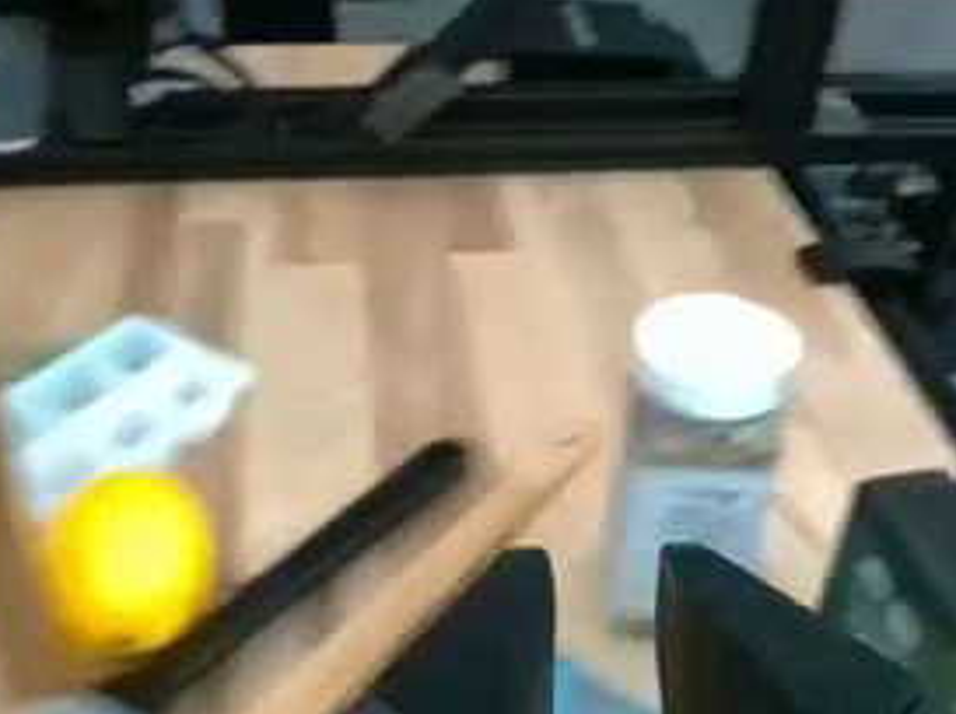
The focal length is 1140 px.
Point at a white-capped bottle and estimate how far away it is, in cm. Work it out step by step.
Pixel: (705, 449)
Endpoints: (624, 454), (777, 473)
Size in the image = sqrt((777 - 624)^2 + (473 - 454)^2) = 154 px
Actual size ≈ 4.4 cm
Depth = focal length * actual size / size in the image = 1140 * 4.4 / 154 = 32.6 cm
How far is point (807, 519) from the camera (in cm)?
42.4
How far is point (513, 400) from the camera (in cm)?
47.3
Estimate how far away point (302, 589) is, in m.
0.375
